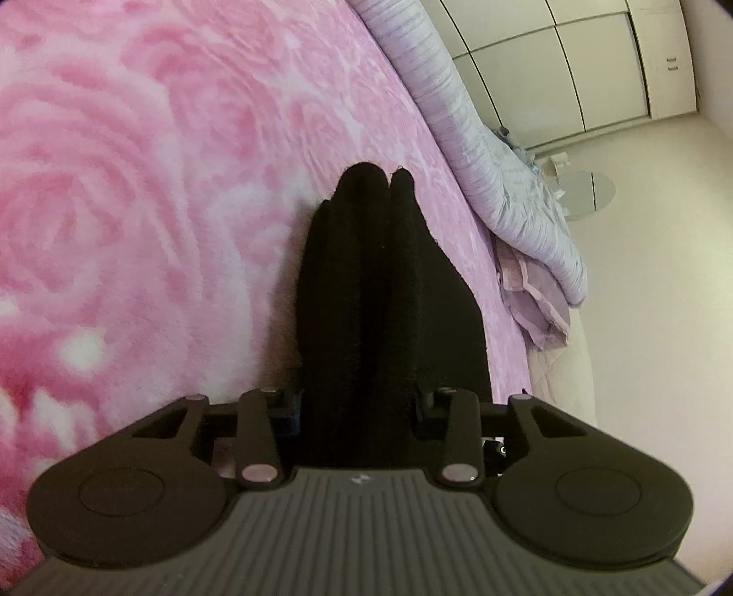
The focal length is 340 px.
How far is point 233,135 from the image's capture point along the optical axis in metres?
0.159

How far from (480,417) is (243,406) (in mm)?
66

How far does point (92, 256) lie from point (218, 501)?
0.083 metres

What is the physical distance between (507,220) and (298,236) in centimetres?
87.2

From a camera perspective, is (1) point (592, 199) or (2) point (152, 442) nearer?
(2) point (152, 442)

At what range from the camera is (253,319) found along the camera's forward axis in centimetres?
14.2

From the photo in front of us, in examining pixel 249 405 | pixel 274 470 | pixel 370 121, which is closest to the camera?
pixel 274 470

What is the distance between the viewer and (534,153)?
7.037 feet

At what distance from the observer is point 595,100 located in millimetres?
1726

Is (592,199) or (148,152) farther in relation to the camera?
(592,199)

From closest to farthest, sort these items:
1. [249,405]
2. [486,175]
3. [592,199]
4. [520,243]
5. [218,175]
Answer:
1. [249,405]
2. [218,175]
3. [486,175]
4. [520,243]
5. [592,199]

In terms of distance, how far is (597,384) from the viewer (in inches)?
46.71

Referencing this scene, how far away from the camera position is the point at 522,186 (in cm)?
105.6

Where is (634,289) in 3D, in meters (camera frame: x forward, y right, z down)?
(1.319, 1.407, -0.020)

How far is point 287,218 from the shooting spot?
184 mm

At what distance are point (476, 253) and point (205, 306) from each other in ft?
2.471

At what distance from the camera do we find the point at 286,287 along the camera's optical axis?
0.549ft

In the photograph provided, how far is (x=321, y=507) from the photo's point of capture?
0.051 metres

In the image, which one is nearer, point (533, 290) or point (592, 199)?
point (533, 290)

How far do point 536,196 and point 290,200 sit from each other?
1.184 m

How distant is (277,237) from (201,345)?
0.076 metres

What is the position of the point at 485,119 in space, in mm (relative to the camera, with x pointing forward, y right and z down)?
(2040, 883, -1208)

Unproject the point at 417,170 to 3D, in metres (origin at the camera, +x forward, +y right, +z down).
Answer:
(0.536, 0.096, -0.203)
